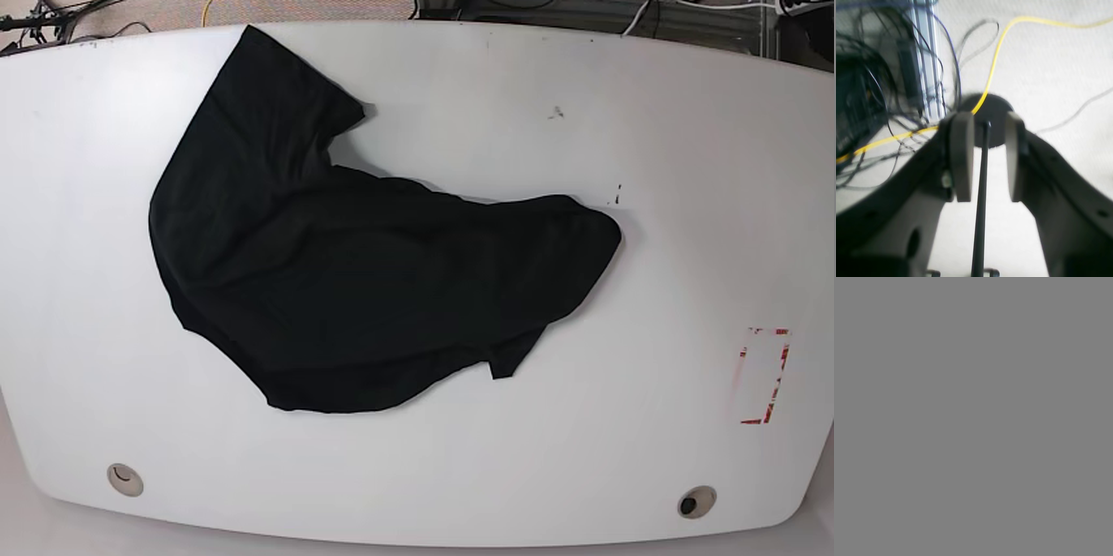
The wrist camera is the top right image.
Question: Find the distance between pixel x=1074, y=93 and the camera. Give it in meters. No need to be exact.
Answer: Pixel x=1074, y=93 sits about 0.69 m away.

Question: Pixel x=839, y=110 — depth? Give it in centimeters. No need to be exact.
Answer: Depth: 54 cm.

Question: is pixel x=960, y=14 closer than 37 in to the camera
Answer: Yes.

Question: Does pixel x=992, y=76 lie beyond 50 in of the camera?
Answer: No.

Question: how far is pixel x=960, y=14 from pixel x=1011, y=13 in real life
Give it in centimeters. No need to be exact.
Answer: Around 14 cm, point to point.

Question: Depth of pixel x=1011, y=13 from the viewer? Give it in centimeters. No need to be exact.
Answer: 58 cm, roughly.

